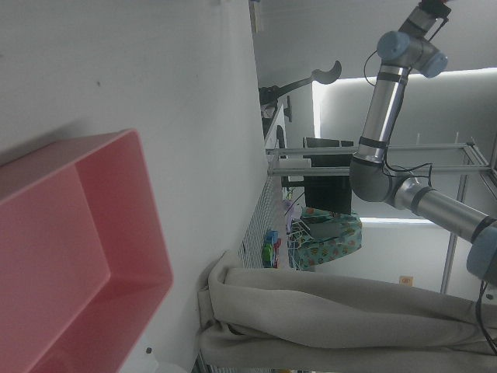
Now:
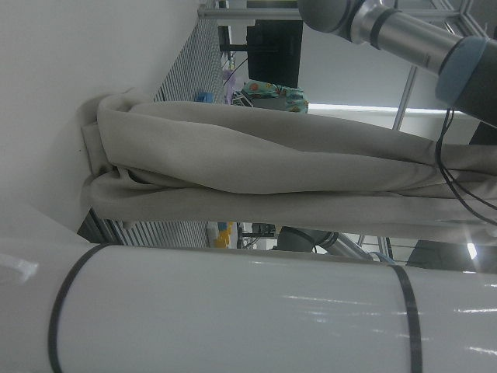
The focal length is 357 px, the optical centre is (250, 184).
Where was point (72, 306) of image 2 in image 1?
out of view
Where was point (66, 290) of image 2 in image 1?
out of view
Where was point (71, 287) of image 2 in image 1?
out of view
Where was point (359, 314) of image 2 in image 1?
out of view
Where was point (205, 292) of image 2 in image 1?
out of view
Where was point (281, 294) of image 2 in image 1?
out of view
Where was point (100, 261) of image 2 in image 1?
out of view
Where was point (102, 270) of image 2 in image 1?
out of view
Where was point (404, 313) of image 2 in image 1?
out of view
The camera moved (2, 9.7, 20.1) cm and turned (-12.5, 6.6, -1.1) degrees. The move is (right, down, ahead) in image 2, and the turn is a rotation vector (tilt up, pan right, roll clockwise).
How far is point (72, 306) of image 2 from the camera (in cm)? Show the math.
In image 1: out of view, so can't triangulate
Depth by eye ~ 27.1 cm
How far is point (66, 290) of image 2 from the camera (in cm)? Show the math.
In image 1: out of view, so can't triangulate
Depth by eye ~ 27.7 cm
